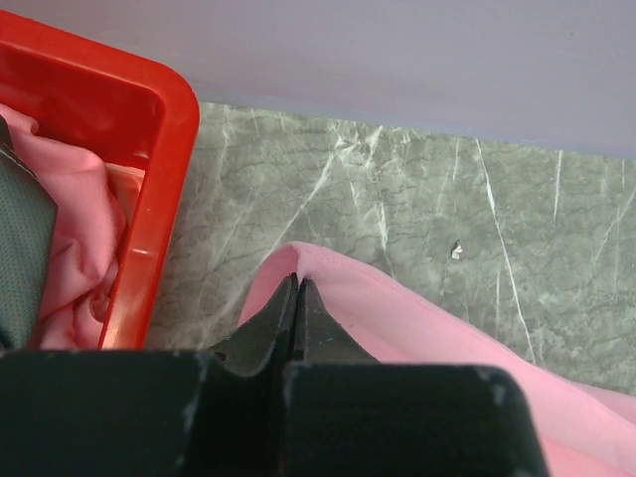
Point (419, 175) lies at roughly 28 centimetres from the camera.
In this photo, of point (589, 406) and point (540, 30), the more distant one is point (589, 406).
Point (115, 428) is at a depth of 3 centimetres.
